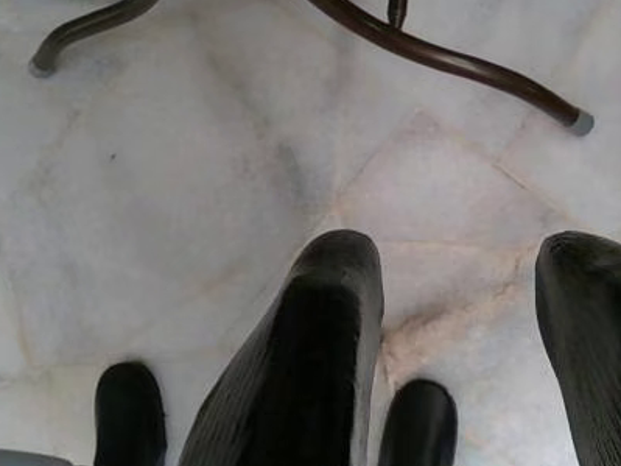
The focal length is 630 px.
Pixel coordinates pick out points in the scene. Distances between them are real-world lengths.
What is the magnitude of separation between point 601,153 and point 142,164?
0.528 m

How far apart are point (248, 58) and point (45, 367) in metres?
0.425

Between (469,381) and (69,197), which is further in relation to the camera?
(69,197)

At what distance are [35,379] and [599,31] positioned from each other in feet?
2.465

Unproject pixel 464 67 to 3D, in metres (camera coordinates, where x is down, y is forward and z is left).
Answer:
(-0.157, 0.581, -0.147)

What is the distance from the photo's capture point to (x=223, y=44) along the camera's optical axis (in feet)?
2.526

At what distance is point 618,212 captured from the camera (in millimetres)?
643

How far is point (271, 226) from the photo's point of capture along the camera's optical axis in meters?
0.717

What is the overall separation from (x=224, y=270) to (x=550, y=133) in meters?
0.394

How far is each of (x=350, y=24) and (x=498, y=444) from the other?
435 mm

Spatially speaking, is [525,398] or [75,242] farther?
[75,242]

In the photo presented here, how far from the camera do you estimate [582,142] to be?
2.172ft

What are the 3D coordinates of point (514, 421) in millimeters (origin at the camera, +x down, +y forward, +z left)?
(191, 627, -207)

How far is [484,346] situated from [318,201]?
9.45 inches

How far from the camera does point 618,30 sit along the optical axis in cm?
67.4

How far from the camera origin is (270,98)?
2.442 feet

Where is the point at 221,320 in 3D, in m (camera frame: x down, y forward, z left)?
(0.096, 0.709, 0.097)

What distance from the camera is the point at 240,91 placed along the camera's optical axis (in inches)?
29.69

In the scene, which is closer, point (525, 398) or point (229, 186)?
point (525, 398)

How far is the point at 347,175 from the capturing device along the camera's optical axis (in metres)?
0.708

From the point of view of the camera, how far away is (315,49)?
29.22 inches
